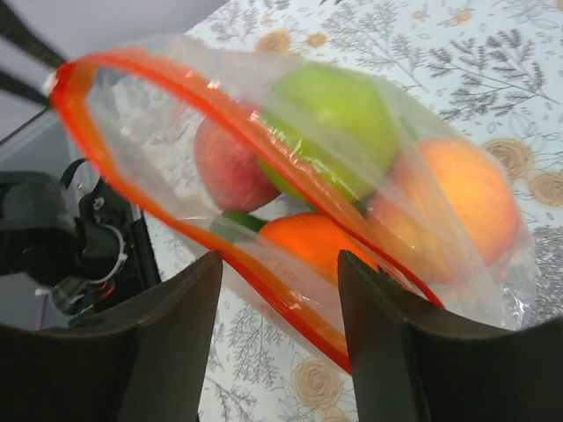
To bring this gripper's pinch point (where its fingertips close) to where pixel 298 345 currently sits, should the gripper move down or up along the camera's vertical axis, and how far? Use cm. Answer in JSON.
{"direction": "down", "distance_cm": 9.2}

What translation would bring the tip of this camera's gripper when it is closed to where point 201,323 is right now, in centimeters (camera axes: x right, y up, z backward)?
(-2.5, -1.7, 3.5)

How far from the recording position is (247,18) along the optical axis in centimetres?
44.0

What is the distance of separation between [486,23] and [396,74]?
9.1 centimetres

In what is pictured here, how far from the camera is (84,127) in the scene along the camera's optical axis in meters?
0.133

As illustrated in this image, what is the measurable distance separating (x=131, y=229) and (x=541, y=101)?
0.423 meters

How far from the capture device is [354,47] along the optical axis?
366mm

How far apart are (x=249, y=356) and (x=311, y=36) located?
34.7 centimetres

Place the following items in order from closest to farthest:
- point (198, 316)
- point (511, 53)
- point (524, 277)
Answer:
point (198, 316) → point (524, 277) → point (511, 53)

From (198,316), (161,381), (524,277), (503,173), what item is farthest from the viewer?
(503,173)

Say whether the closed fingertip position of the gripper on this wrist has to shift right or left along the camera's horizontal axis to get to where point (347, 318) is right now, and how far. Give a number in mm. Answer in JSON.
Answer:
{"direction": "right", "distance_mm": 26}

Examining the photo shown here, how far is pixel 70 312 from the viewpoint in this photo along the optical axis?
1.311 ft

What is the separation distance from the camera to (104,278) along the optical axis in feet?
1.227

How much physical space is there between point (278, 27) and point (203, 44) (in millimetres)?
97

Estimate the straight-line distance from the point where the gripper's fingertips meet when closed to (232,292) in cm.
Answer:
19.6

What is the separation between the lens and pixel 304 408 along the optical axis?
0.278 m

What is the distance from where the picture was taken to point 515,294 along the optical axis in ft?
0.817

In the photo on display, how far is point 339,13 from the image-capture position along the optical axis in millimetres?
388

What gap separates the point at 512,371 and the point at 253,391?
292 millimetres

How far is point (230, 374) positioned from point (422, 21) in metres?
0.390

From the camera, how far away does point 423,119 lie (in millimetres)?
312

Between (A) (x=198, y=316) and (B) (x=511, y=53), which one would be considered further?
(B) (x=511, y=53)

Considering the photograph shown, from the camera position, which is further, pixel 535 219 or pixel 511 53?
pixel 511 53

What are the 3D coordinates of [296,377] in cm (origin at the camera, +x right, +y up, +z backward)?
(1.3, -13.6, -28.7)

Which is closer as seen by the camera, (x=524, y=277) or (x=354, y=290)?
(x=354, y=290)

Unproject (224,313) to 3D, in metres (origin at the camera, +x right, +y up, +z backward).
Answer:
(-0.054, -0.094, -0.328)

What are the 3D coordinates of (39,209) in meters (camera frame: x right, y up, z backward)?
(-0.201, 0.004, -0.284)
